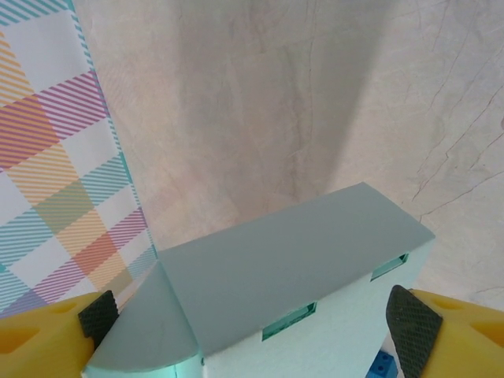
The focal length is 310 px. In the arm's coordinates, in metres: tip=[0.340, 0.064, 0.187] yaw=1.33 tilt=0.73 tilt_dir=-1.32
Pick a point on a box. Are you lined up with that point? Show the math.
Box: pixel (291, 268)
Going straight down, the gripper lands at: (253, 306)
Gap right in the image ≈ 0.001 m
Gap up in the image ≈ -0.002 m
Image right, in the arm's axes = (cos(yaw), sin(yaw)) = (cos(1.33), sin(1.33)) = (0.238, 0.971)
Image up, in the arm's axes = (-sin(yaw), cos(yaw)) = (-0.971, 0.238)
Move = gap right × image right + gap up × image up = 0.001 × (0.238, 0.971) + (-0.002) × (-0.971, 0.238) = (0.002, 0.000) m
Target = tip + move = (0.340, 0.064) + (0.002, 0.000) = (0.342, 0.064) m
Length of the move = √(0.002² + 0.000²) = 0.002 m
Lined up (within 0.02 m)? 0.002 < 0.02, so yes
